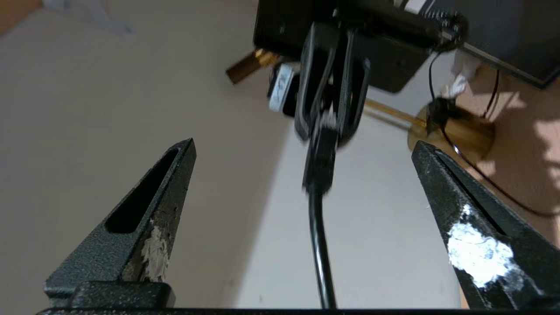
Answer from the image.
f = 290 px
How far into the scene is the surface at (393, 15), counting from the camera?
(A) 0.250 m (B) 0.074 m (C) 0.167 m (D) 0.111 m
(C)
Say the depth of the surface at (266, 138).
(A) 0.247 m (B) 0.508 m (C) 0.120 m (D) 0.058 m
(B)
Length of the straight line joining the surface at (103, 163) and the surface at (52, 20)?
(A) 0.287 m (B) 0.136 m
(A)
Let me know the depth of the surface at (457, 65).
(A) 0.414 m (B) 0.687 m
(B)
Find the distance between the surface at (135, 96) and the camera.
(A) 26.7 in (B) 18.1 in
(B)
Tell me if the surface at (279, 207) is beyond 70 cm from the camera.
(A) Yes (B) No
(B)
